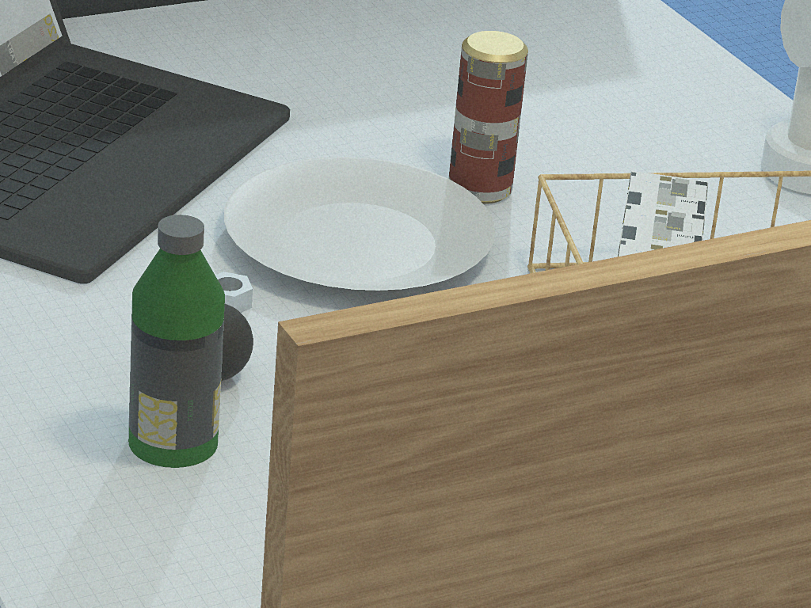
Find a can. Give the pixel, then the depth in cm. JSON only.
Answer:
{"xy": [488, 114], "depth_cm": 199.0}

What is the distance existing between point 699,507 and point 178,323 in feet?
1.76

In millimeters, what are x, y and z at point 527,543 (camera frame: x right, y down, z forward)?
(56, 109, 1135)

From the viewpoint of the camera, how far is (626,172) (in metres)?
2.10

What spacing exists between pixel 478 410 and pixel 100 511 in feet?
1.99

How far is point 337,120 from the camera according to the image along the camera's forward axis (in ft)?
7.04

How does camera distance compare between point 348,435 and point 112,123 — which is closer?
point 348,435

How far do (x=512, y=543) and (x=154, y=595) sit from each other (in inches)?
19.06

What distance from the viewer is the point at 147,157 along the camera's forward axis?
2034mm

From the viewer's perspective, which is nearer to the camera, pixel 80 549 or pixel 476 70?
pixel 80 549

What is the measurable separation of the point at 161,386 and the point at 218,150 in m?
0.44

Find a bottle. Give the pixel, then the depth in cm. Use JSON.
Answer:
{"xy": [176, 351], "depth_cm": 163.5}

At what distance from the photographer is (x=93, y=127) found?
2072 millimetres

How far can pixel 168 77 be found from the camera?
2.16 m

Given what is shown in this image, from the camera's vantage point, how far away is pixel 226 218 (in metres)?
1.94

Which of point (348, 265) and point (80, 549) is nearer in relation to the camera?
point (80, 549)

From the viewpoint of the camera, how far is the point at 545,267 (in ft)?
6.39

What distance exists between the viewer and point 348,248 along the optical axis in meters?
1.95

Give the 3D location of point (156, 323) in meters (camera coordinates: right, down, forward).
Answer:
(-0.162, 0.013, 1.627)
